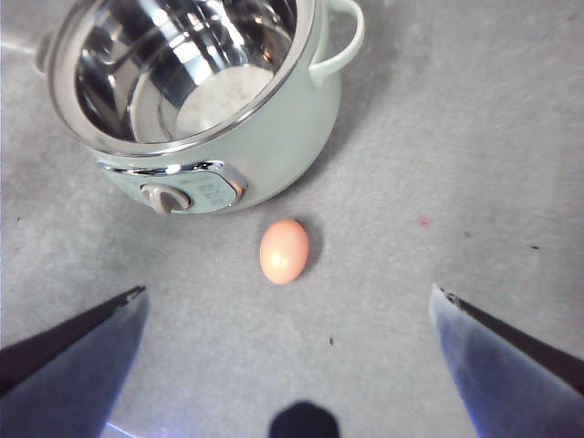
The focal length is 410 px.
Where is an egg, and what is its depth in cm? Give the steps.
Pixel: (284, 251)
Endpoints: (284, 219), (284, 284)
Span in pixels = 284 - 219 = 65 px
True span ~ 5.7 cm
Distance from the camera = focal length * true span / span in pixels = 410 * 5.7 / 65 = 36.0 cm
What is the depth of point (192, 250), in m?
0.413
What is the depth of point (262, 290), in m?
0.382
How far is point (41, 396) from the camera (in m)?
0.075
